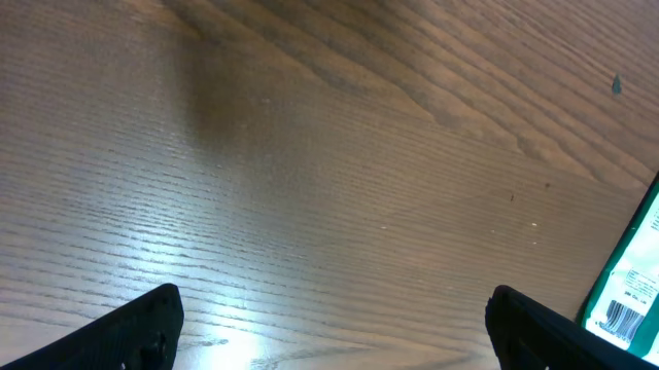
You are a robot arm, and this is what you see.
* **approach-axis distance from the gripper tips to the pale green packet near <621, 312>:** 16.4 cm
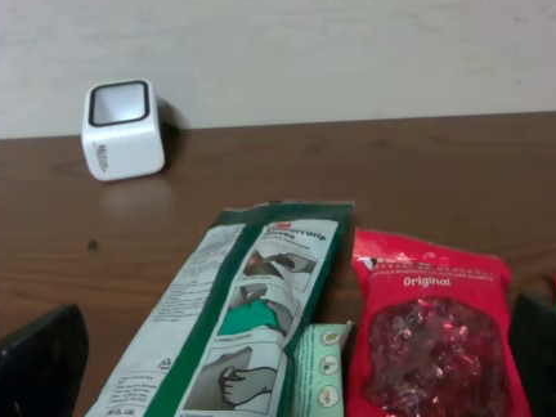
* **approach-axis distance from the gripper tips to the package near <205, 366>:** 10.3 cm
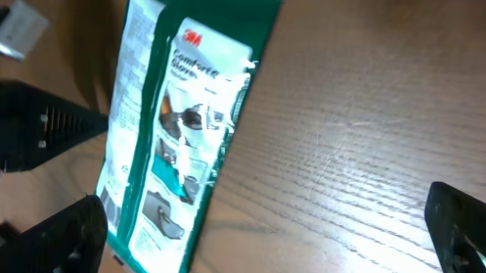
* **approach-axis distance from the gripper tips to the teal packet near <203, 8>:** 15.9 cm
